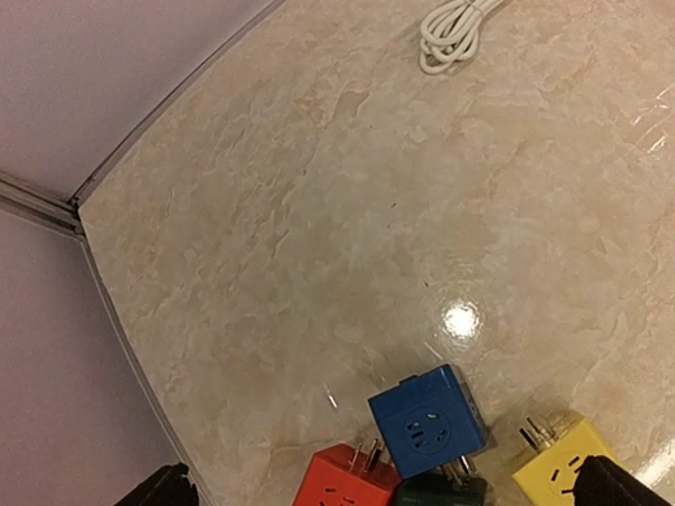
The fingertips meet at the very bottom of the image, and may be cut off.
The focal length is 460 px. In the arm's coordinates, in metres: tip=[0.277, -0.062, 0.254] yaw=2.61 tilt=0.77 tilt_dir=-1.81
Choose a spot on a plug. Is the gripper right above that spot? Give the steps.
Plug: at (347, 485)
Spot straight below the gripper: (465, 425)
Offset right in the picture ≈ -0.078 m
Offset up in the picture ≈ -0.040 m
Picture right, in the arm's axes = (cos(yaw), sin(yaw)) = (cos(2.61), sin(2.61)) = (-0.862, 0.507)
Picture up, in the arm's axes = (-sin(yaw), cos(yaw)) = (-0.507, -0.862)
Move = offset right × picture right + offset up × picture up = -0.078 × (-0.862, 0.507) + (-0.040) × (-0.507, -0.862) = (0.088, -0.005) m
New position = tip + move = (0.277, -0.062) + (0.088, -0.005) = (0.365, -0.067) m
Length of the move = √(0.088² + (-0.005)²) = 0.088 m
Lined up (within 0.02 m)? 0.088 ≥ 0.02, so no
